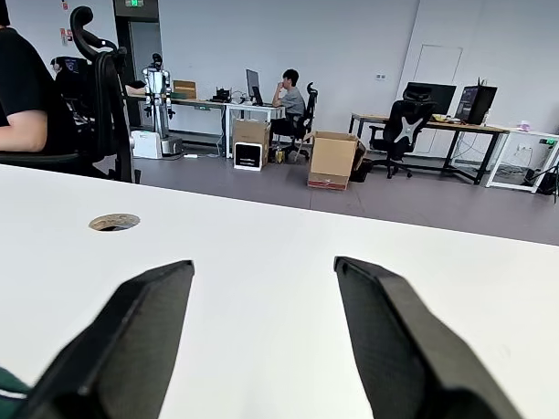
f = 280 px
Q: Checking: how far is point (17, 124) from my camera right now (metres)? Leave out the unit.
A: 0.813
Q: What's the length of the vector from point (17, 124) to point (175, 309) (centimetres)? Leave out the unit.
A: 107.2
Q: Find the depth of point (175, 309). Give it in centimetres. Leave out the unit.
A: 8.4
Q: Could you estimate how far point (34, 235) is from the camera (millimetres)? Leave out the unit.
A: 336
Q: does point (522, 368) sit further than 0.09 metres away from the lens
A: yes
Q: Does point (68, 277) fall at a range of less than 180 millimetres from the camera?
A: no
